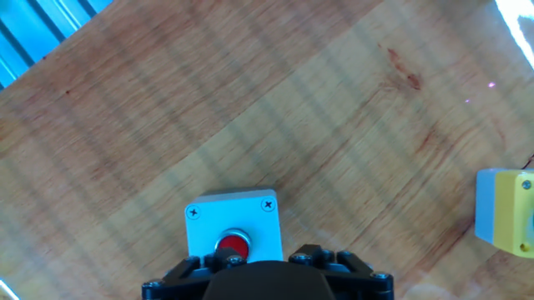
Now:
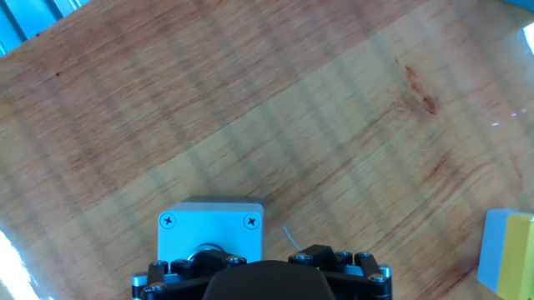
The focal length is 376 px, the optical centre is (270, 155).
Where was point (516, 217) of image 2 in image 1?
[503, 175]
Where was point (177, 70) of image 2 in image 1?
[179, 76]
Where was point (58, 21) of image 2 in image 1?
[62, 43]
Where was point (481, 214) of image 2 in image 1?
[472, 176]
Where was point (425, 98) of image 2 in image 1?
[409, 76]
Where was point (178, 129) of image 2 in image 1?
[186, 131]
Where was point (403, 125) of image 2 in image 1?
[392, 103]
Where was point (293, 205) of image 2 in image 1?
[300, 188]
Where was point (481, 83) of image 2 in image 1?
[458, 57]
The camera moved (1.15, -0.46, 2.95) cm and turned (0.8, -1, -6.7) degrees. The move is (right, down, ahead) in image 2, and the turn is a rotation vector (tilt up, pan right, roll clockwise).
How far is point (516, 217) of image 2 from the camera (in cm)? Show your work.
Same point in image 1: (503, 175)
Lens distortion: small
Without the rotation = (503, 175) rotated by (-0.8, 1, 6.7) degrees = (508, 208)
Shift in y = 208 − 217 = -9 px, too small to triangulate
Depth by eye ≈ 31.0 cm
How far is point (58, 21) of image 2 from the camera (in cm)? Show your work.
Same point in image 1: (62, 43)
Lens distortion: small
Without the rotation = (62, 43) rotated by (-0.8, 1, 6.7) degrees = (85, 27)
Shift in x = 85 − 58 = 27 px
Pixels from centre = 85 − 270 = -185 px
Depth = (focal length × move right − pixels from centre × move ahead) / shift = (376 × 1.15 − (-185) × 2.95) / 27 = (432.4 − (-545.75)) / 27 = 978.15 / 27 = 36.2 cm
